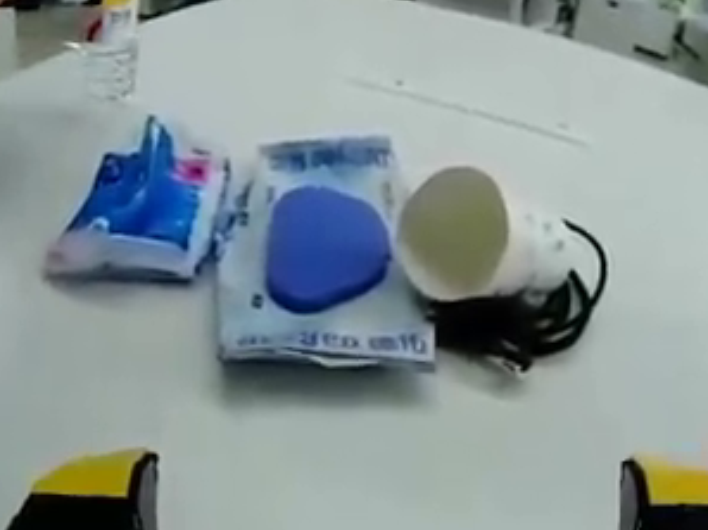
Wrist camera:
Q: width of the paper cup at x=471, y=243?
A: I'd say 59 millimeters.
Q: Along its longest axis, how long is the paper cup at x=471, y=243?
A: It measures roughly 93 millimeters.
